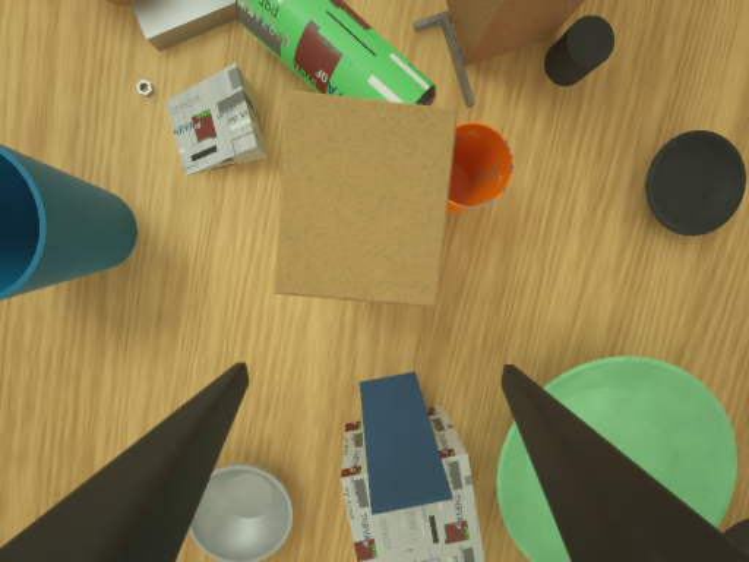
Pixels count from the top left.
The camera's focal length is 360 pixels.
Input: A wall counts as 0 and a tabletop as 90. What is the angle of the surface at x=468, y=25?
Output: 0°
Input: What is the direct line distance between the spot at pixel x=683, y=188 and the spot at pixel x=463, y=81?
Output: 7.6 in
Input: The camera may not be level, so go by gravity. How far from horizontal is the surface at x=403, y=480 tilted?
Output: 68°
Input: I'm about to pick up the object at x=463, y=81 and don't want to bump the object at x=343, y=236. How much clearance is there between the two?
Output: 3.2 in
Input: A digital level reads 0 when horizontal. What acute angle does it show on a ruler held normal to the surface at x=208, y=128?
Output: 65°
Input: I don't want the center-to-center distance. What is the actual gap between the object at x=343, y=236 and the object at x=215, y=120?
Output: 2.1 in
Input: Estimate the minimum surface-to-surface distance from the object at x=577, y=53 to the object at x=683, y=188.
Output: 3.1 in
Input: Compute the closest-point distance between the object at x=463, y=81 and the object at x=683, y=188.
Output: 5.5 in
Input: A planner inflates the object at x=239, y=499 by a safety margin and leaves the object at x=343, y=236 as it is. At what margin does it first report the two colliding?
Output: 6.3 in
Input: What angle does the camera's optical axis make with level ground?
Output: 84°
